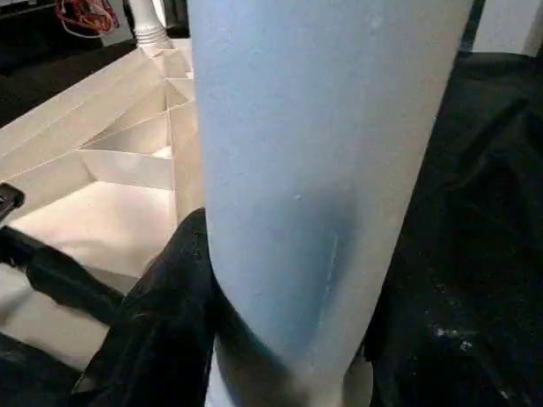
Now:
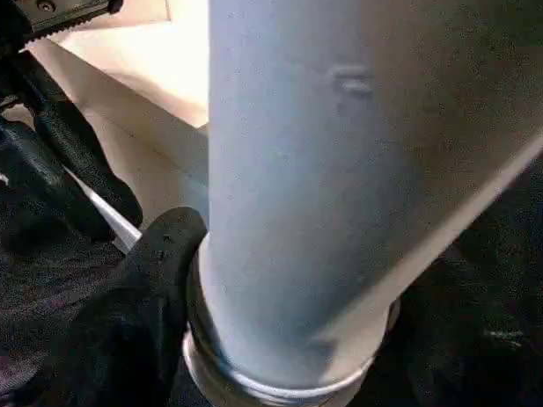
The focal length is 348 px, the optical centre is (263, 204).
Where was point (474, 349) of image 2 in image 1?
on the gripper
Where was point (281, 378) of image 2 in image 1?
out of view
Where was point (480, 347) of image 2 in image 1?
on the gripper
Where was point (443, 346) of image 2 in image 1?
on the gripper
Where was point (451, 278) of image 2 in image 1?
on the gripper
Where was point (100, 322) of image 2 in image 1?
on the gripper
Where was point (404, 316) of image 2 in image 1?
on the gripper
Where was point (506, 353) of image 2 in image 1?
on the gripper
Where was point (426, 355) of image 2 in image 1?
on the gripper
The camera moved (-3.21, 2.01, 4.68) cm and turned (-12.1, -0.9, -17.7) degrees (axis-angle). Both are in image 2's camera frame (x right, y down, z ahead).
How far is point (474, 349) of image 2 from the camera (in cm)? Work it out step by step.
Same point in image 1: it moves with the camera, so can't triangulate
Depth ≈ 6.1 cm
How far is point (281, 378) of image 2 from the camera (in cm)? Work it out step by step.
Same point in image 1: out of view, so can't triangulate
Depth ≈ 7.9 cm
